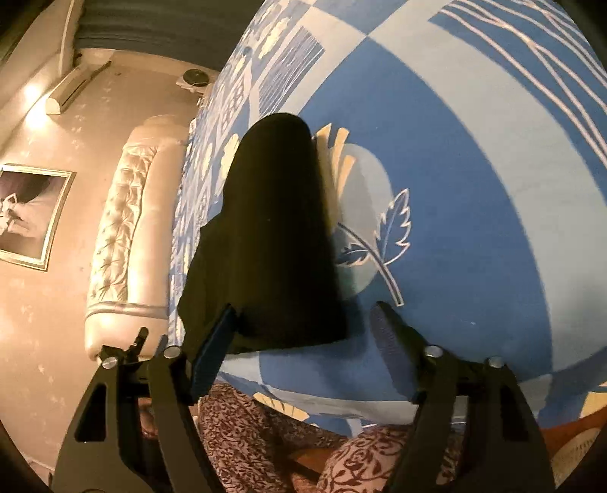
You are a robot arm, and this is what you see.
depth of the pants at pixel (273, 243)
5.1 inches
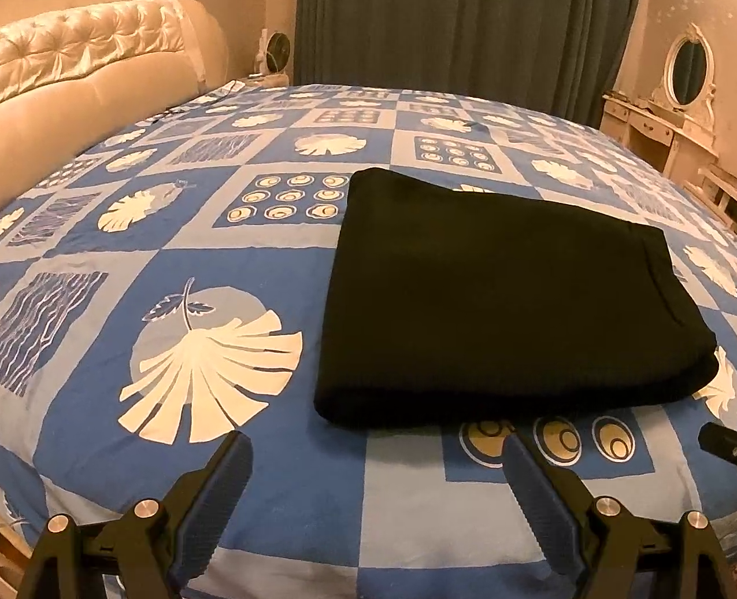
depth of the bed at pixel (259, 531)
5.0 inches
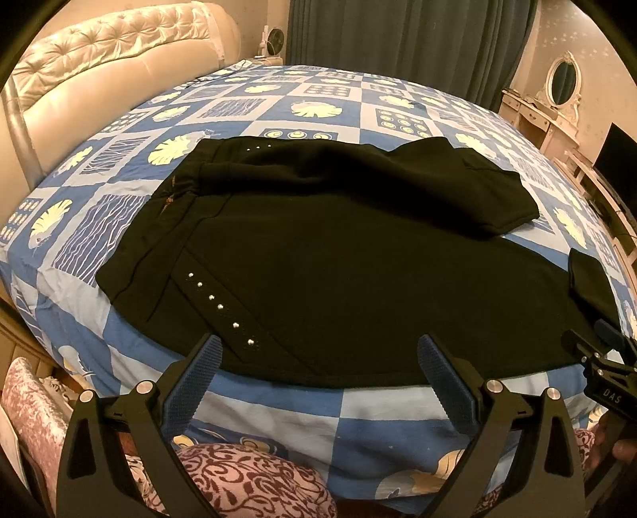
depth of the blue-and-cream patchwork quilt at pixel (303, 104)
20.4 inches
